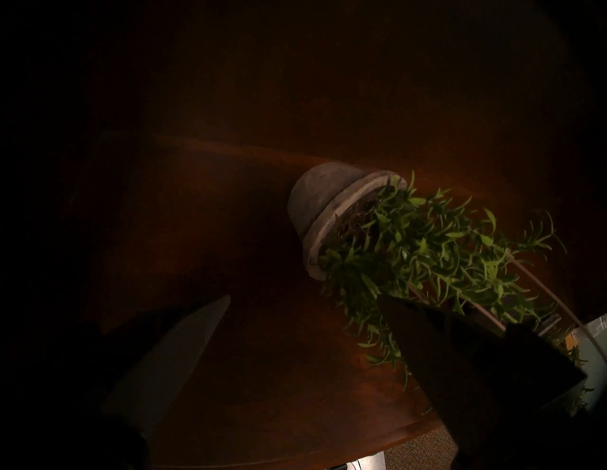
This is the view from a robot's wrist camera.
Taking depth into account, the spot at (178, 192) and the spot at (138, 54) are 12.3 cm apart.
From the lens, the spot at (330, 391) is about 16.1 cm away.
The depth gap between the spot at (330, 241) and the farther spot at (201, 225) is 4.2 cm.
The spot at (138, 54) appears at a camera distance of 15.0 cm.
